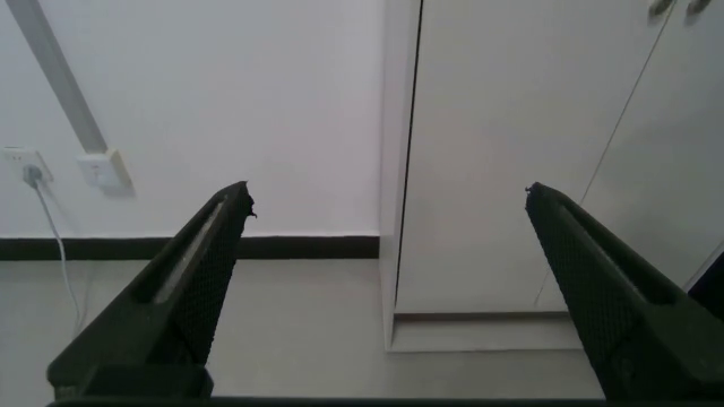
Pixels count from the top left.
How far is it from the point at x=293, y=78 over to the point at x=371, y=343 (centimeters)? No need to be exact. Spell it out. Forty-two centimetres.
Estimate the true distance between the point at x=125, y=36 and the point at x=104, y=244. I need it in centimeters. No need to be exact. Spell it out. Thirty-nine centimetres.
Which of the two, the point at x=575, y=146 or the point at x=371, y=343, is further from the camera? The point at x=371, y=343.
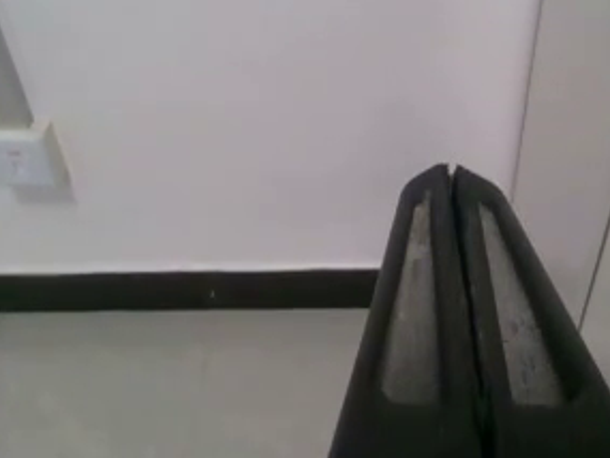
How far is it from the point at x=67, y=236 over to the point at x=97, y=349 (centimeters)? No need to be exact. Spell it out. Twelve centimetres.
Estimate the true distance between the point at x=11, y=146 and the point at x=298, y=334. I need it in centimeters. No need to be exact. Spell it out. Thirty-three centimetres.
